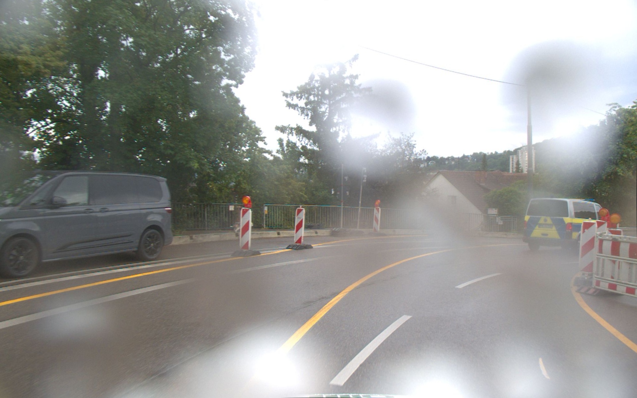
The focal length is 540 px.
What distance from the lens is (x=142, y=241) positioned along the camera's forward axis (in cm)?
1190

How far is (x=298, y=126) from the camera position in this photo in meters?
31.8

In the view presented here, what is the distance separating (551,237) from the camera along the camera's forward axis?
62.1 feet

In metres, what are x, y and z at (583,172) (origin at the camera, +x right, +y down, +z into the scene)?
(17.40, -1.49, 35.87)

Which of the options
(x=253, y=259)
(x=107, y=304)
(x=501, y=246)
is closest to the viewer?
(x=107, y=304)

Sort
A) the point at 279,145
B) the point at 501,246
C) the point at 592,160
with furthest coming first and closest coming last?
the point at 592,160 → the point at 279,145 → the point at 501,246

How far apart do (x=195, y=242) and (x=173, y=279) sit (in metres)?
6.45

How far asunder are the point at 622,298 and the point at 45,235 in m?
10.9

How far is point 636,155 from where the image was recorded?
112 ft

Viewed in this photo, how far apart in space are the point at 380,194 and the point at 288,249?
12.5m

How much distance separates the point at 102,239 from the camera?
35.7 ft

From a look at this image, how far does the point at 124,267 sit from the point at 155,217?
4.61ft

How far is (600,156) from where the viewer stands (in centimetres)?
3557

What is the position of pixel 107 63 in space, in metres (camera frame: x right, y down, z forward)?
(-5.86, -3.42, 14.51)

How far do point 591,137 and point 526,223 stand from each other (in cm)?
2162

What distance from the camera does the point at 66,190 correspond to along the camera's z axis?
11.4 meters

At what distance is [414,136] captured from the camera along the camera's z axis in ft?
95.4

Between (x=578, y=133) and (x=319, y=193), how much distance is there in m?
21.3

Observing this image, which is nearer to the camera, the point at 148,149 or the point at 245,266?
the point at 245,266

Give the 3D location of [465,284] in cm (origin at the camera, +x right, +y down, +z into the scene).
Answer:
(274, 162, 1030)

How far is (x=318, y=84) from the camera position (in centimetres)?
3611

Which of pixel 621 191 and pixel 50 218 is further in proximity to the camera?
pixel 621 191
